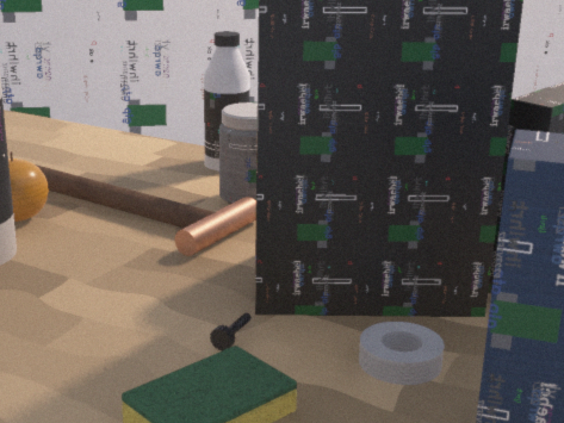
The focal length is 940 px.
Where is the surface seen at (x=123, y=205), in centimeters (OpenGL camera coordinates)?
(-16.9, 0.6, -99.2)

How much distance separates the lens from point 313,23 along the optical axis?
70.6 centimetres

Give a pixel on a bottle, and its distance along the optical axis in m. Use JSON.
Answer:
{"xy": [222, 89], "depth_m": 1.102}

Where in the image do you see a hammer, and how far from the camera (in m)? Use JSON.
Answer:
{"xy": [159, 210], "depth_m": 0.967}

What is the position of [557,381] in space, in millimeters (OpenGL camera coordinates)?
(160, -99, -552)

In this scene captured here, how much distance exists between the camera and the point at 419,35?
2.337 feet

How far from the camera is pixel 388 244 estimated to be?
775mm

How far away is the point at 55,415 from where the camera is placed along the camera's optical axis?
0.649 m

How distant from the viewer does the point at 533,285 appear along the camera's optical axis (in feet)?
1.758

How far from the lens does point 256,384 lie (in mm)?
648

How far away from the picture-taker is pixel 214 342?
29.09 inches

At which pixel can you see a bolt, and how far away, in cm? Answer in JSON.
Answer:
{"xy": [228, 334], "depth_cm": 73.1}

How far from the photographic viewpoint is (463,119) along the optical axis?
73.8 centimetres
